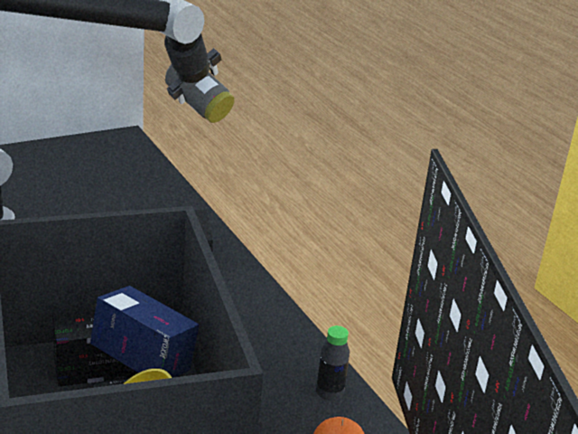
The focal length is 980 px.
> Work out how far the jar at (205, 96) is from the camera's viewpoint. Answer in metres. Roughly is fine. Digits only.
1.9
> Give me the range from the camera to the bottle at (333, 364). Answer in metres. Roughly is fine. Digits only.
1.4
> I'd like the distance from the camera to the box at (144, 332). Answer in metres. Roughly is fine. Digits only.
1.3
> How far back from the lens is the point at (340, 426)? Answer in metres. Roughly is fine. Digits only.
1.3
> depth from camera for the point at (157, 287)
Answer in metres. Roughly is fine. Digits only.
1.5
